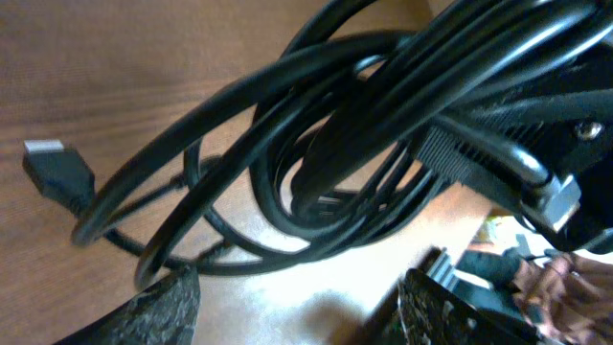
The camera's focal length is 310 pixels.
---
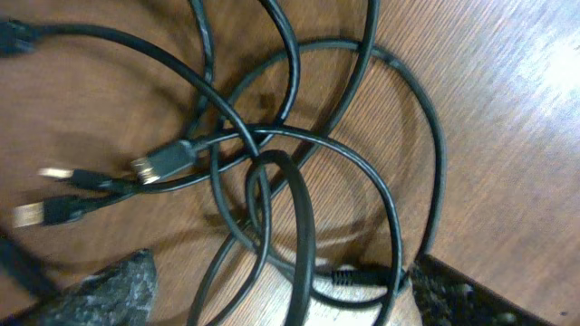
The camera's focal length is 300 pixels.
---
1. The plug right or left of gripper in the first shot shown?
left
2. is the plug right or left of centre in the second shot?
left
